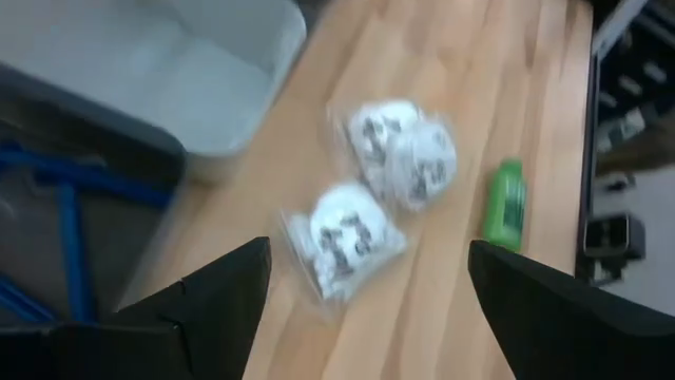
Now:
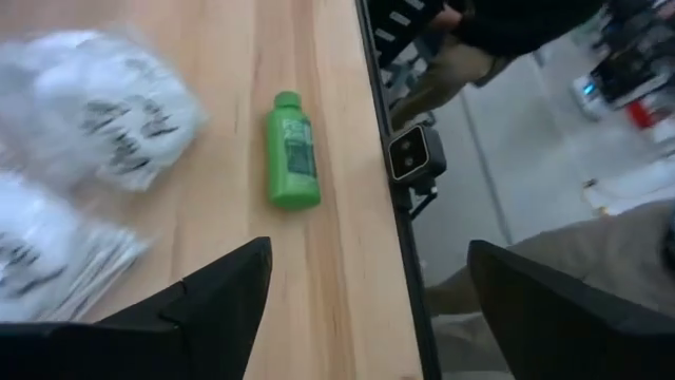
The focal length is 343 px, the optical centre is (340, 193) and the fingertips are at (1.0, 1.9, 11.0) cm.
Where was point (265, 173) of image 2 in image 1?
[481, 221]
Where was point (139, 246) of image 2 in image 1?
[404, 244]
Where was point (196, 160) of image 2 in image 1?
[443, 200]
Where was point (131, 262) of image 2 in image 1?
[399, 253]
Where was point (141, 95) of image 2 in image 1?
[439, 158]
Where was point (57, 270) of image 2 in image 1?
[375, 246]
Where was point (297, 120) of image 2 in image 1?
[518, 186]
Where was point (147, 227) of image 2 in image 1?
[408, 234]
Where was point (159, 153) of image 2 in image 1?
[434, 193]
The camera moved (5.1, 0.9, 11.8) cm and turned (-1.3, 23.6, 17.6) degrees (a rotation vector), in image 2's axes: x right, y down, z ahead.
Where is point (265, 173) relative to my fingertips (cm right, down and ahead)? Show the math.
In image 1: (481, 221)
Lens distortion: small
Corrected for the turn = (481, 221) rotated by (1.3, -23.6, -17.6) degrees = (335, 192)
Shift in x = 335 − 265 = 70 px
Pixels from centre = 335 − 340 = -5 px
Depth = (focal length × move right − pixels from centre × move ahead) / shift = (343 × 5.1 − (-5) × 11.8) / 70 = (1749.3 − (-59)) / 70 = 1808.3 / 70 = 25.8 cm
Right of the camera = (x − centre x) × depth / focal length = (265 − 340) × 25.8 / 343 = -5.6 cm
Down from the camera = (y − centre y) × depth / focal length = (173 − 193) × 25.8 / 343 = -1.5 cm
Offset = (right, down, depth) − fingertips = (-5.6, -1.5, 25.8) − (1.0, 1.9, 11.0) = (-6.6, -3.4, 14.8) cm
Between the fingers? no
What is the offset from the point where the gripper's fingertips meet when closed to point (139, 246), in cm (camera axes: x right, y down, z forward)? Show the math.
In image 1: (404, 244)
Lens distortion: small
Corrected for the turn = (404, 244) rotated by (1.3, -23.6, -17.6) degrees = (274, 236)
Shift in x = 274 − 139 = 135 px
Pixels from centre = 274 − 340 = -66 px
Depth = (focal length × move right − pixels from centre × move ahead) / shift = (343 × 5.1 − (-66) × 11.8) / 135 = (1749.3 − (-778.8)) / 135 = 2528.1 / 135 = 18.7 cm
Right of the camera = (x − centre x) × depth / focal length = (139 − 340) × 18.7 / 343 = -11.0 cm
Down from the camera = (y − centre y) × depth / focal length = (246 − 193) × 18.7 / 343 = 2.9 cm
Offset = (right, down, depth) − fingertips = (-11.0, 2.9, 18.7) − (1.0, 1.9, 11.0) = (-12.0, 1.0, 7.7) cm
Between the fingers? no
